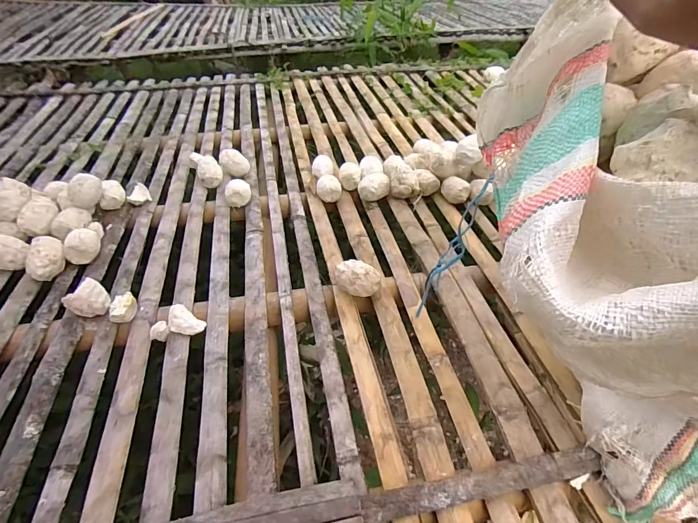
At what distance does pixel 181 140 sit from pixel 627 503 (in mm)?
1359

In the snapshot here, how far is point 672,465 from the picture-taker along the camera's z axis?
0.45 metres

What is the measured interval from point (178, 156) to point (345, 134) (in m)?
0.54

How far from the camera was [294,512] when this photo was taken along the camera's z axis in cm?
47.4

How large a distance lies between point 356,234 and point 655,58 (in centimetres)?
59.5

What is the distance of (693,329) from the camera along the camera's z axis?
0.847ft

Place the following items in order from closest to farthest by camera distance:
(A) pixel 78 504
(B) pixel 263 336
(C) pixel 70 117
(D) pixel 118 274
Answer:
(A) pixel 78 504
(B) pixel 263 336
(D) pixel 118 274
(C) pixel 70 117

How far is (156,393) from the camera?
60.3 cm

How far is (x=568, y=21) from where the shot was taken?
35.7cm

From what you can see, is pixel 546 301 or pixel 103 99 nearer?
pixel 546 301

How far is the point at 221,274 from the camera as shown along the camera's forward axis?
0.78 meters

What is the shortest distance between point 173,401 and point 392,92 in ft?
4.54

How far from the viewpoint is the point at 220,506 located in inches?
19.02

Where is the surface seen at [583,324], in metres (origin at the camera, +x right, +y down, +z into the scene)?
(0.173, 0.047, 0.279)

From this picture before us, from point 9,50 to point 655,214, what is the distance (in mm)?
2837

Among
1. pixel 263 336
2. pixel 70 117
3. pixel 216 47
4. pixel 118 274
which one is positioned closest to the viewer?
pixel 263 336

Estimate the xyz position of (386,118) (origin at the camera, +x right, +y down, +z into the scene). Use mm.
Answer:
(135, -519, 1356)

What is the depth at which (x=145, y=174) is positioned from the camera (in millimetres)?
1080

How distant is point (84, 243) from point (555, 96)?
861 millimetres

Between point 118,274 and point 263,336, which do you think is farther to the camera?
point 118,274

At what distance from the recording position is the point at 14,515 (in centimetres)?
48.1

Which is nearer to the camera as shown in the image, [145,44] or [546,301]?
[546,301]

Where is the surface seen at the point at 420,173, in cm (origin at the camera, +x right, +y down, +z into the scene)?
(18.7, -23.0, 98.3)
